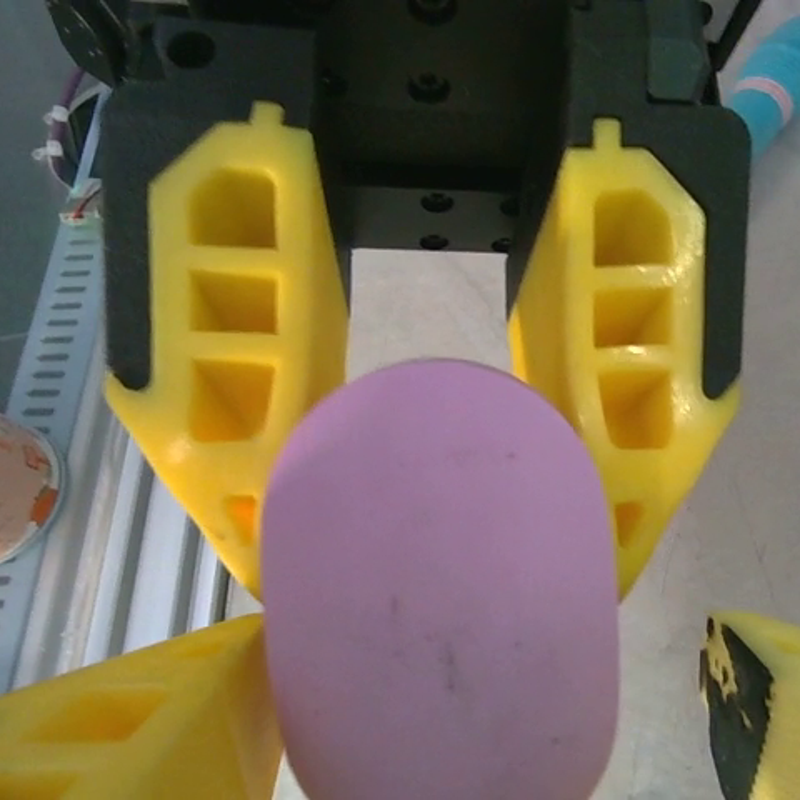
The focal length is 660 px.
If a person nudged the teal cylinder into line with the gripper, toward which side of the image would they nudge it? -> left
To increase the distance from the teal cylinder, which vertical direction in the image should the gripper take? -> down
